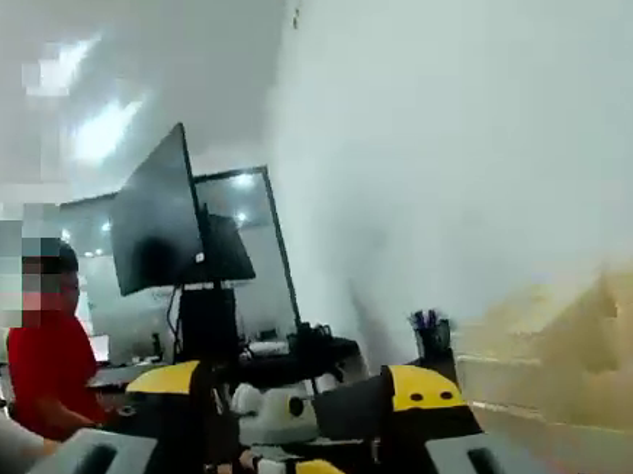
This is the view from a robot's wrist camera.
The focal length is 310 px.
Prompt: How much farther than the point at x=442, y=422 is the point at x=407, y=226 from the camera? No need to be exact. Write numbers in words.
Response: Seventy-eight centimetres.

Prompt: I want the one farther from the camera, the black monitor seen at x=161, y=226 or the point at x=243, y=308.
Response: The point at x=243, y=308.

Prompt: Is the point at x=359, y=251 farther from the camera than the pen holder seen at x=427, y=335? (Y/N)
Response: Y.

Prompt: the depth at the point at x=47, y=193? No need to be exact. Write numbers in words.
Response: One hundred ninety-seven centimetres.

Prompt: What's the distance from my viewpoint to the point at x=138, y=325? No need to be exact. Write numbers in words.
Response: Two hundred twelve centimetres.

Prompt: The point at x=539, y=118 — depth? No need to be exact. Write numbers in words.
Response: Thirty-eight centimetres.

